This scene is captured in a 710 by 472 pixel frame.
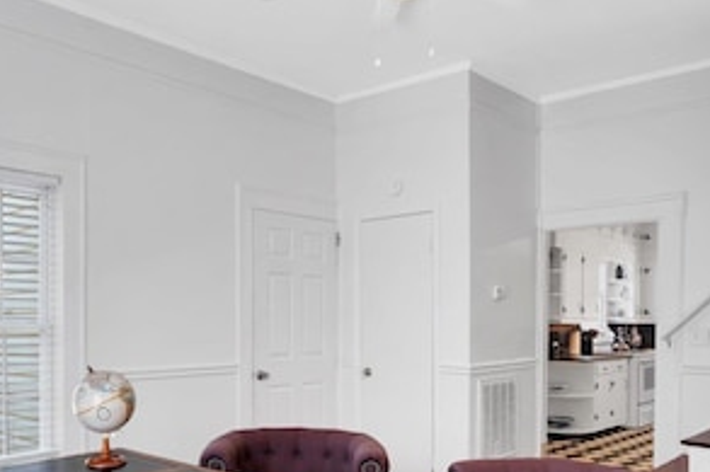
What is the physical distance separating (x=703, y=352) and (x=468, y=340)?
61.9 inches

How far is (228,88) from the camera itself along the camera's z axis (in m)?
4.80

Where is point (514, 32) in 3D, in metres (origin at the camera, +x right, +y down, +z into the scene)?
(0.90, -1.16, 4.54)

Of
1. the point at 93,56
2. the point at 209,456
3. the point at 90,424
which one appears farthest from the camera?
the point at 93,56

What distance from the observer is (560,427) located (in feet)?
26.6

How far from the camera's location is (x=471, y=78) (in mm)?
5050

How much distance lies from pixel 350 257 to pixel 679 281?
2.25m

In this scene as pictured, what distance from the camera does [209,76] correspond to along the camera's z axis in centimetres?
467

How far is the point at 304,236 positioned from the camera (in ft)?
17.5

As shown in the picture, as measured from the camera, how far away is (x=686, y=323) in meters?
5.12

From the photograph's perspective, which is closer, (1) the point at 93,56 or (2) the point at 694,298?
(1) the point at 93,56

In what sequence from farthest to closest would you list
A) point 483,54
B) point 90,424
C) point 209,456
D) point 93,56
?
point 483,54
point 93,56
point 209,456
point 90,424

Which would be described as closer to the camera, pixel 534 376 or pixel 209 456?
pixel 209 456

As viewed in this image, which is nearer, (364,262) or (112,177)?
(112,177)

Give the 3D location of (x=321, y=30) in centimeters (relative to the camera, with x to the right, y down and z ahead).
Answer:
(-22, -117, 436)

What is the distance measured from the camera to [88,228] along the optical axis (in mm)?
3868

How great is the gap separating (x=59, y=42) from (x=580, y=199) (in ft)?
12.3

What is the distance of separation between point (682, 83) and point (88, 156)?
12.8 feet

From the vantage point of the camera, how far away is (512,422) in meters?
5.31

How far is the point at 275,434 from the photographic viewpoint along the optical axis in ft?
11.4

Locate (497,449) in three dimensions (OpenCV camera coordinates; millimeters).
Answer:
(986, 1520, 5114)

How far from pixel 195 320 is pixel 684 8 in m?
3.26

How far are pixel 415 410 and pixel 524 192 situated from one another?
1823 mm
